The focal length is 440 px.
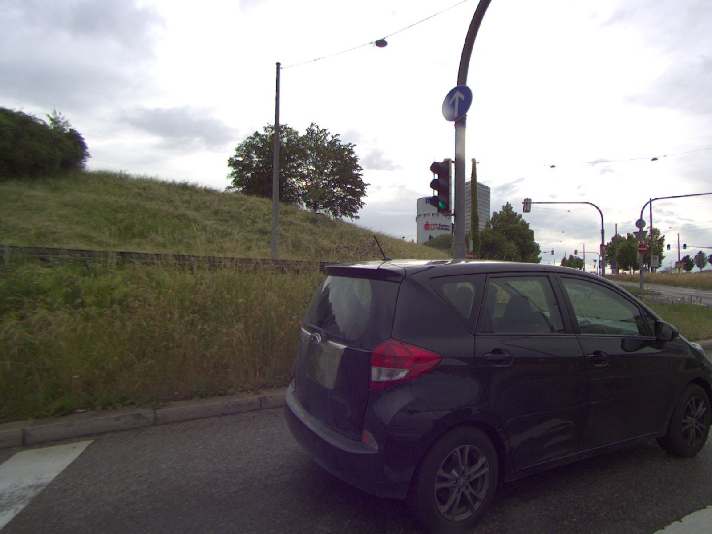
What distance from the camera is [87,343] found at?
498 centimetres

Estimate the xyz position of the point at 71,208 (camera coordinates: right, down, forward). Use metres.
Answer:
(-14.73, -2.90, 23.13)

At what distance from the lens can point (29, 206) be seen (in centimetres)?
2239

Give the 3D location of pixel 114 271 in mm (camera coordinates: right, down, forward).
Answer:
(-3687, 69, 6794)

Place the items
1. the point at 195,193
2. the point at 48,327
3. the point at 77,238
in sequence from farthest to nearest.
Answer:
the point at 195,193
the point at 77,238
the point at 48,327

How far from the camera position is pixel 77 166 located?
31.2 metres

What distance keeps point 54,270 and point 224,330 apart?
8.17 feet

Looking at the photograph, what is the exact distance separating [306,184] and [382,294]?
42256 millimetres

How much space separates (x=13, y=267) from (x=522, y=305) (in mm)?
5859

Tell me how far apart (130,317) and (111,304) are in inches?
39.4

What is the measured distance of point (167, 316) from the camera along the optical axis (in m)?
6.07

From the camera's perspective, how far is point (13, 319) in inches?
193

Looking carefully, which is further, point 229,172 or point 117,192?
point 229,172

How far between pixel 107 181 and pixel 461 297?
31.9 m

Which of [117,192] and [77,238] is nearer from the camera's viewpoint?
[77,238]

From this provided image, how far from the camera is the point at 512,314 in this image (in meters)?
2.98

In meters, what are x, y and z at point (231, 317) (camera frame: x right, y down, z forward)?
(-1.77, 0.69, 6.28)

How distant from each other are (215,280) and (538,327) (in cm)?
495

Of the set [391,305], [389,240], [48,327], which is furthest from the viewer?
[389,240]

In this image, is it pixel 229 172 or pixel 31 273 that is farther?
pixel 229 172

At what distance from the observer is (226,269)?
7.99m

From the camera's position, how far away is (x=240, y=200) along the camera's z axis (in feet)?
113

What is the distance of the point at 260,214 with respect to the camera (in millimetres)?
31994
